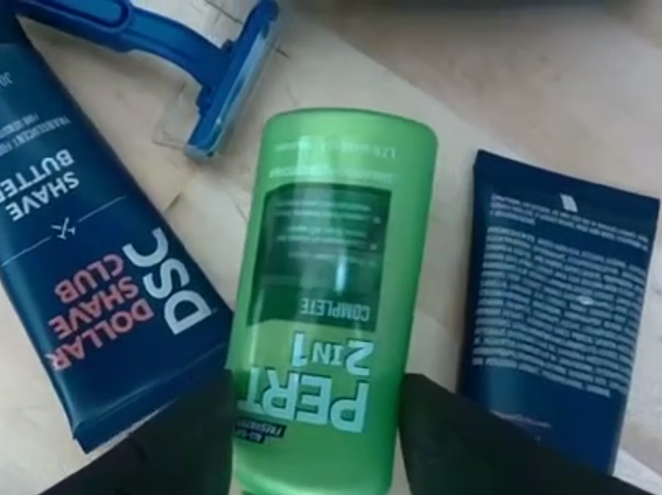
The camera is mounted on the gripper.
the dark Dollar Shave Club tube lateral side ... Left.
the blue razor lateral side ... Left.
up/down move to align with the green Pert bottle (tool frame) ... 2.1cm up.
